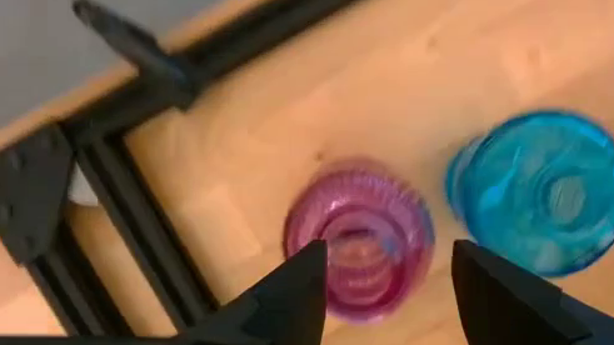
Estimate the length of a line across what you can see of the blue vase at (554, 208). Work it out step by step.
True span ≈ 6.5 cm
Edge pixels: (501, 124), (589, 264)
Span in pixels = √((589 - 501)² + (264 - 124)²) = 165 px
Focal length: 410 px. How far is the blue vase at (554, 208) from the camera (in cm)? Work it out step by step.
Distance = focal length · true span / span in pixels = 410 · 6.5 / 165 = 16.2 cm
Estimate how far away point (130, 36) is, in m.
0.196
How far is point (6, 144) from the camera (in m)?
0.214
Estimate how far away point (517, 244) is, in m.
0.158
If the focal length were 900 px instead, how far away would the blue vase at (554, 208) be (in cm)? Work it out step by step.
Distance = focal length · true span / span in pixels = 900 · 6.5 / 165 = 35.5 cm
